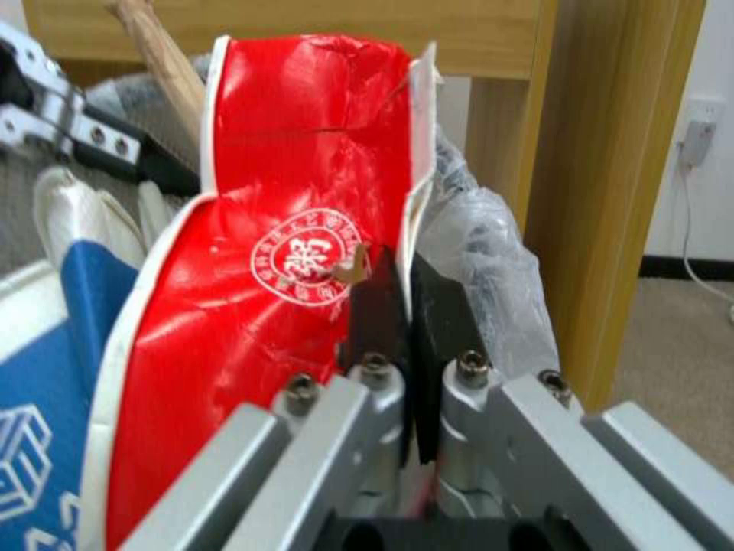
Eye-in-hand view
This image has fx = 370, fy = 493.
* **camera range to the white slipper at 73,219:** 12.1 cm
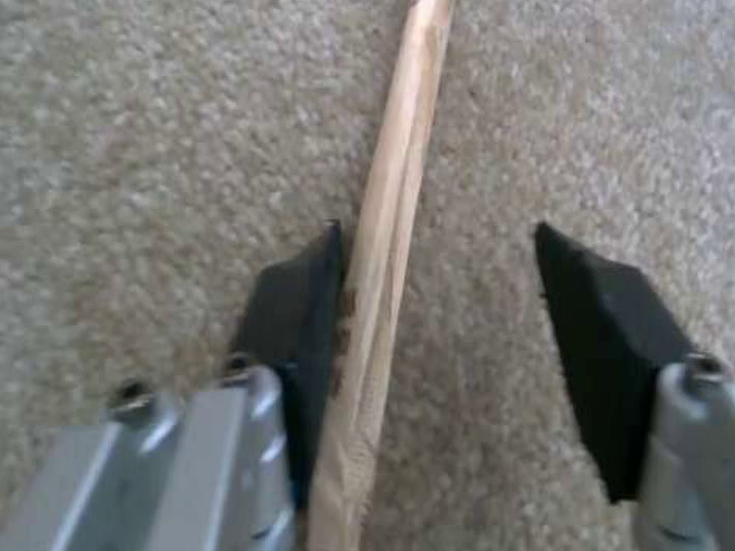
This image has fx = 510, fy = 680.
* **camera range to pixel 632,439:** 8.2 cm
